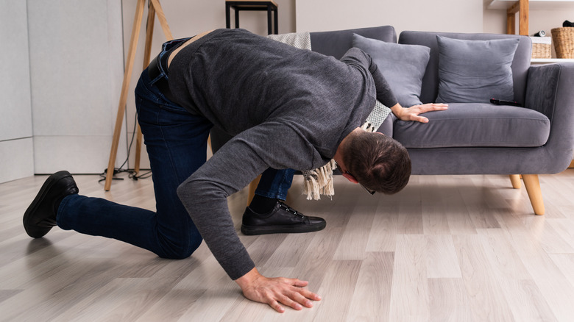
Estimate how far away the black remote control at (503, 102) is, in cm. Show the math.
Opposite edges: (489, 101), (521, 105)
Actual size across the view ≈ 15.0 cm
Size in the image = √((521 − 489)² + (105 − 101)²) = 32 px
Focal length ≈ 520 px
Depth = focal length × actual size ÷ size in the image = 520 × 15.0 ÷ 32 = 243.8 cm
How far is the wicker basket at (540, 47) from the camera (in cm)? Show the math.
Opposite edges: (540, 36), (540, 58)
Actual size across the view ≈ 13.1 cm
Size in the image = 58 − 36 = 22 px
Depth = focal length × actual size ÷ size in the image = 520 × 13.1 ÷ 22 = 309.6 cm
